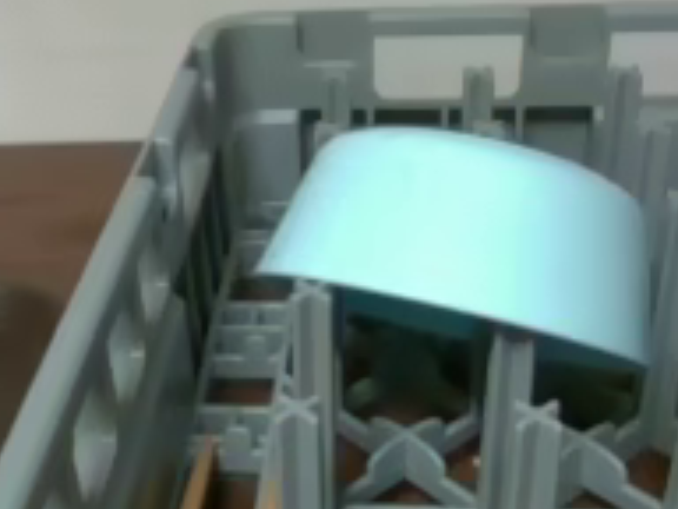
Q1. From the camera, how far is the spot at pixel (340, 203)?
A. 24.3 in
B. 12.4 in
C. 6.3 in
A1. B. 12.4 in

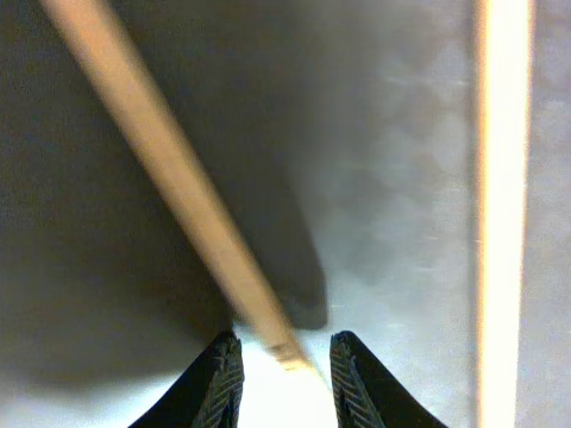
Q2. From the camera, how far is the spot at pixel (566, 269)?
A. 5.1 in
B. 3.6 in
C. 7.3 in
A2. A. 5.1 in

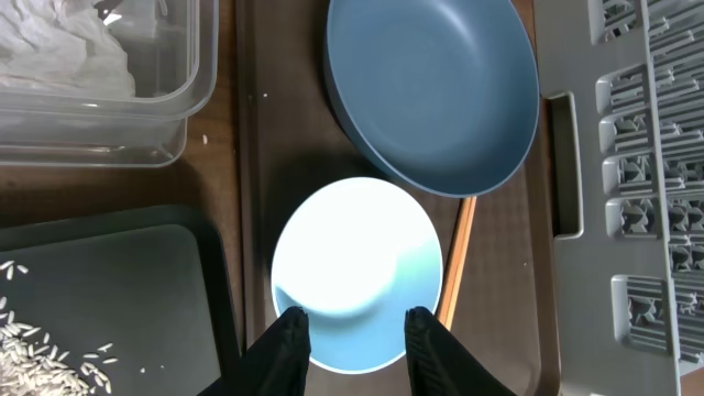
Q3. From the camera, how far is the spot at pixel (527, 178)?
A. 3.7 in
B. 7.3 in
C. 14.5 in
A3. C. 14.5 in

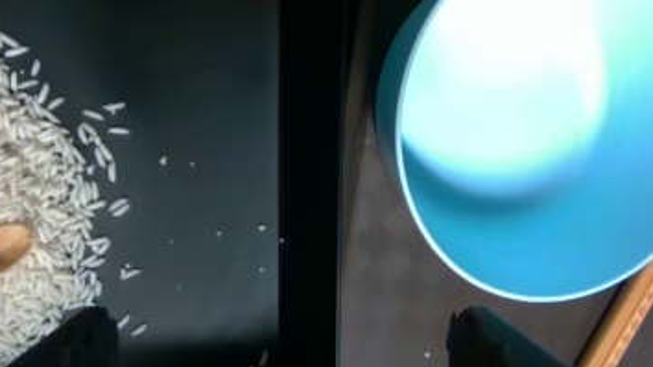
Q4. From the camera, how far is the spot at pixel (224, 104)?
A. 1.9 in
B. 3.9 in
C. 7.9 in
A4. C. 7.9 in

